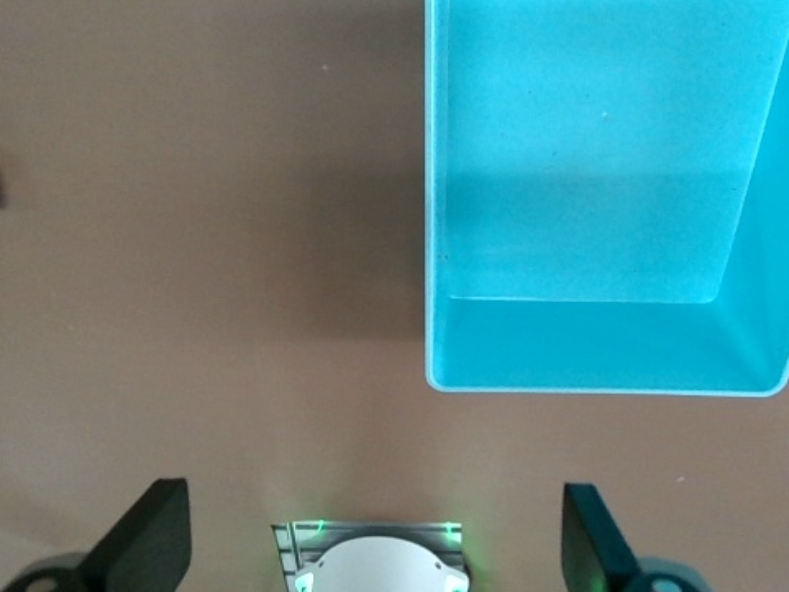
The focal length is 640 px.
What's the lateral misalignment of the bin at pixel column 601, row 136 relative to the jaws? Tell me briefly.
Approximately 13.6 cm right.

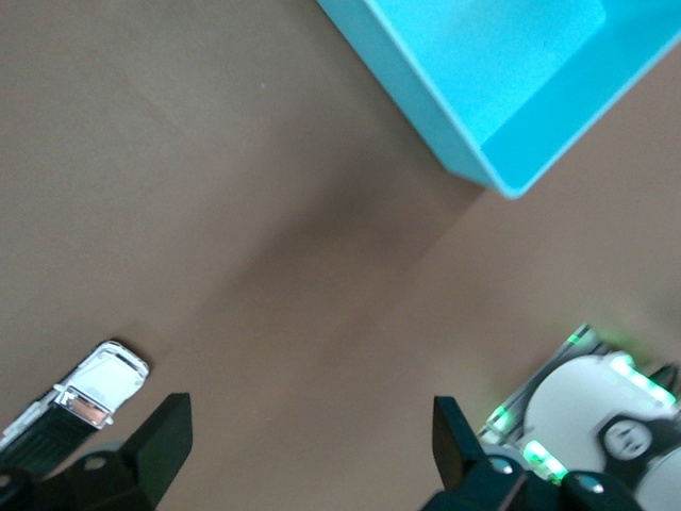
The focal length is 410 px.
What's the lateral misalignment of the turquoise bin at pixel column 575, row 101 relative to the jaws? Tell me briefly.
Approximately 21.4 cm right.

